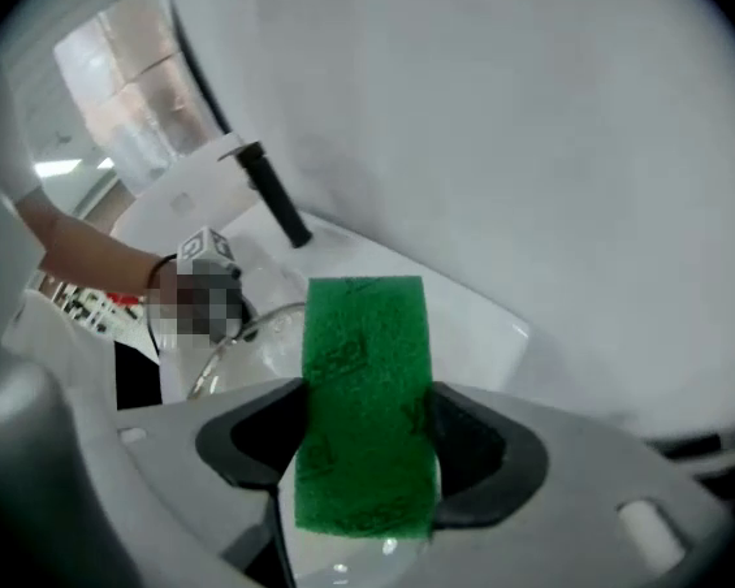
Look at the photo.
What's the camera depth reading for the surface at (247, 273) in cm?

39.2cm

Work out how far the surface at (470, 311) is from the camera's viewpoint. Give it in cm.

17.9cm

The surface at (346, 232) nearer to the lens than the surface at (471, 289)?

no

Is the distance from the camera to the surface at (426, 256) smaller than the distance from the camera to the surface at (236, 227)?

yes

